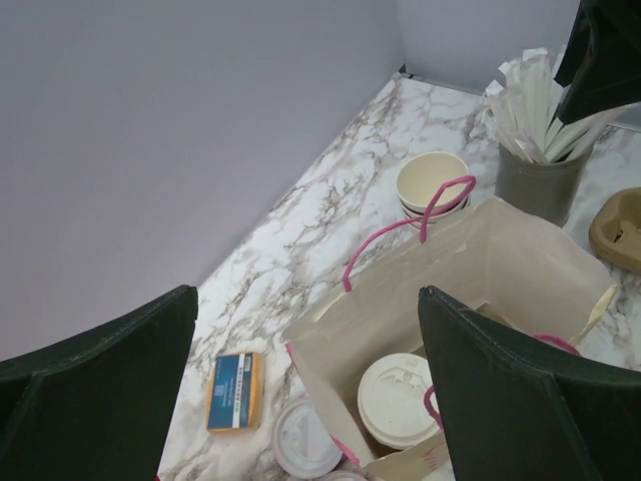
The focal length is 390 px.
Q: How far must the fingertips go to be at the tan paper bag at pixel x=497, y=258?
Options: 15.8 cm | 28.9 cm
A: 28.9 cm
